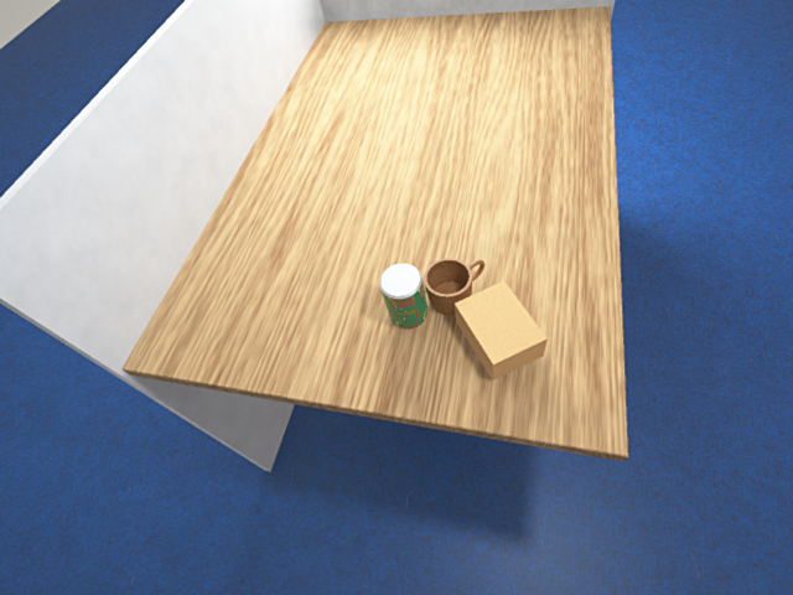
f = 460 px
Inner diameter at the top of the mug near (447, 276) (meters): 0.08
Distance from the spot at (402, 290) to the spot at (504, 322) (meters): 0.18
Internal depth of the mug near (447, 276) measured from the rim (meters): 0.07
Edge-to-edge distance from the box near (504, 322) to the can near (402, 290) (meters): 0.05
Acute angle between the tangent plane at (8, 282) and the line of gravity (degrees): 0
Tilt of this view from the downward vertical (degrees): 35
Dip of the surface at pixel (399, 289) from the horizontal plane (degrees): 2
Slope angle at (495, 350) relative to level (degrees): 1
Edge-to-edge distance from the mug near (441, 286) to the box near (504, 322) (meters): 0.01
